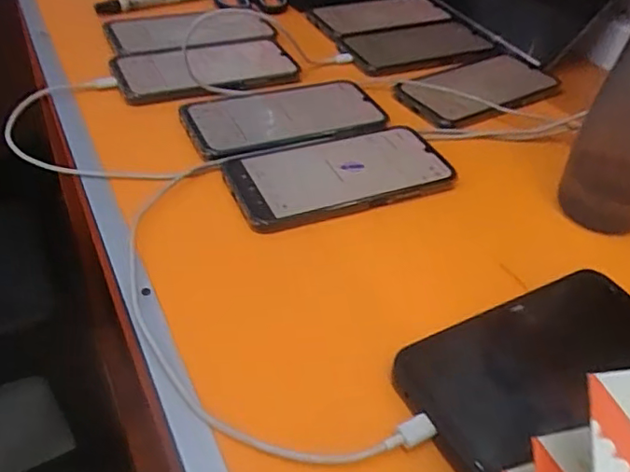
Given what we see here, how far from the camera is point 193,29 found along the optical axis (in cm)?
56.3

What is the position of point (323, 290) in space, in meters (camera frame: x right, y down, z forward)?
(0.006, 0.041, 0.428)

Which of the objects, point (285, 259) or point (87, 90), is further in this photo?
point (87, 90)

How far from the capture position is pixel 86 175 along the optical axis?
0.399 m

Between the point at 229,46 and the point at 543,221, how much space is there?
332 millimetres

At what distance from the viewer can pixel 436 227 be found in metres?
0.447

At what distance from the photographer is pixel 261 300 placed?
17.16 inches

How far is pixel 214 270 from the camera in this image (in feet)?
1.415

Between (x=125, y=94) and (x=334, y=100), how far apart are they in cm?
17.9

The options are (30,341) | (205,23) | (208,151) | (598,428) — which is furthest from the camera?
(30,341)

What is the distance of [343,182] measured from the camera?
42.2 centimetres

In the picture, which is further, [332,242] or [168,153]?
[168,153]

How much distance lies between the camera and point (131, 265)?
0.345 metres

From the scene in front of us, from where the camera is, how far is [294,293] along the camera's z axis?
16.94 inches

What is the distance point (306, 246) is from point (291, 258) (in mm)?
16

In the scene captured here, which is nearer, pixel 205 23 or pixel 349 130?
pixel 349 130

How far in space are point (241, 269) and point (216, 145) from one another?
9.7cm

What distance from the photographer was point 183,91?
48.9 cm

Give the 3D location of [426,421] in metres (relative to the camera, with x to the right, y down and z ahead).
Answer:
(0.055, 0.092, 0.285)

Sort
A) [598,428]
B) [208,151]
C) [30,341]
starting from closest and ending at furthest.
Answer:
[598,428] < [208,151] < [30,341]

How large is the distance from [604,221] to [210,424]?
0.306 meters

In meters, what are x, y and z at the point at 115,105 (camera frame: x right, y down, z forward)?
(-0.175, -0.114, 0.493)

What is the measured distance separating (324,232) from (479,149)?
178 millimetres
